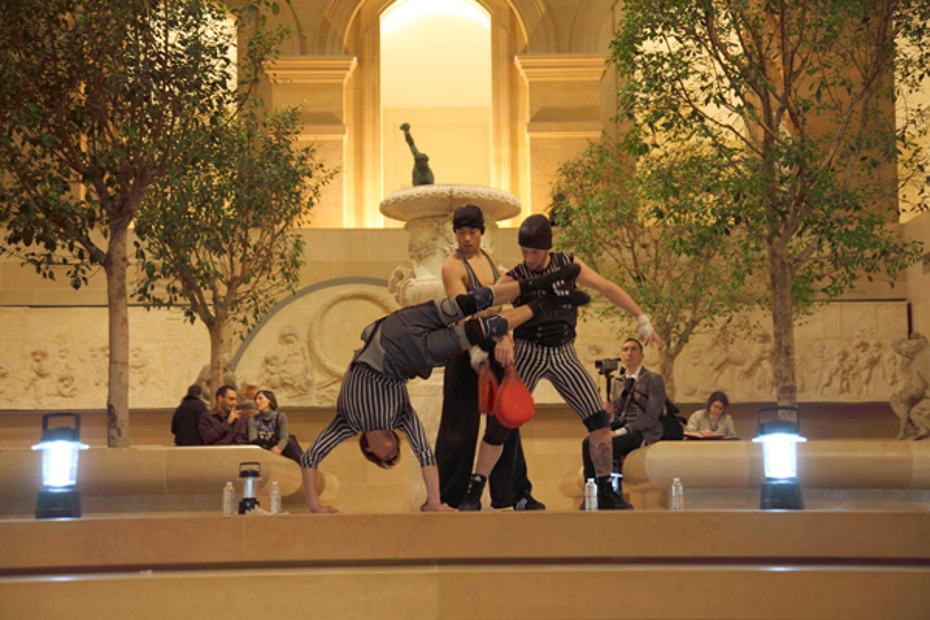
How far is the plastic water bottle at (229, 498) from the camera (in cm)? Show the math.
Endpoints: (229, 481), (229, 514)
Actual span: about 22.3 cm
Apparent span = 514 - 481 = 33 px
Focal length: about 1070 px
Distance = focal length * actual span / apparent span = 1070 * 22.3 / 33 = 723.1 cm
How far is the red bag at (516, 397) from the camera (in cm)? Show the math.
Endpoints: (513, 366), (513, 428)
Actual span: about 31.5 cm
Apparent span = 428 - 366 = 62 px
Distance = focal length * actual span / apparent span = 1070 * 31.5 / 62 = 543.6 cm
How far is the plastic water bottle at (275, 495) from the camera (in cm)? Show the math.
Endpoints: (274, 480), (275, 514)
Actual span: about 21.9 cm
Apparent span = sqrt((275 - 274)^2 + (514 - 480)^2) = 34 px
Distance = focal length * actual span / apparent span = 1070 * 21.9 / 34 = 689.2 cm
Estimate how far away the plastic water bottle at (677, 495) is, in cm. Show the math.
Endpoints: (676, 477), (676, 510)
Actual span: about 23.2 cm
Apparent span = 510 - 477 = 33 px
Distance = focal length * actual span / apparent span = 1070 * 23.2 / 33 = 752.2 cm
